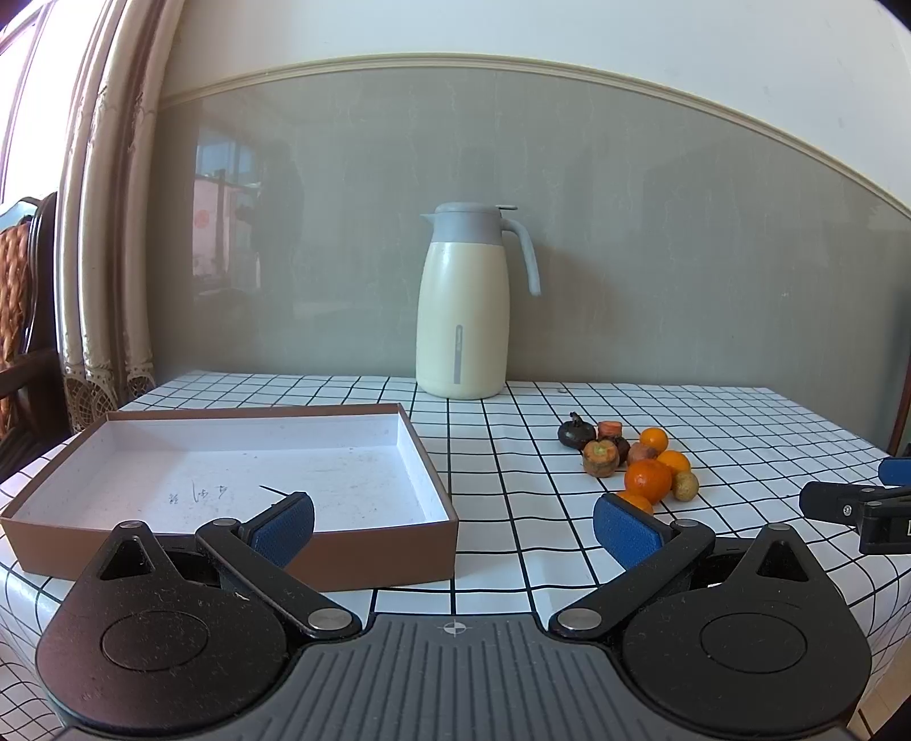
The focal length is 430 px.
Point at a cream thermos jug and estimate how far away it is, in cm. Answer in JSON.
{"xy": [463, 302], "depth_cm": 56.7}
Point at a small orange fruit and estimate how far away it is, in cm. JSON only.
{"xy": [647, 477], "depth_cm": 33.8}
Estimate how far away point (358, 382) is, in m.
0.670
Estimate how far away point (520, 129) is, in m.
0.617
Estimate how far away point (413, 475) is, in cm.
36.2
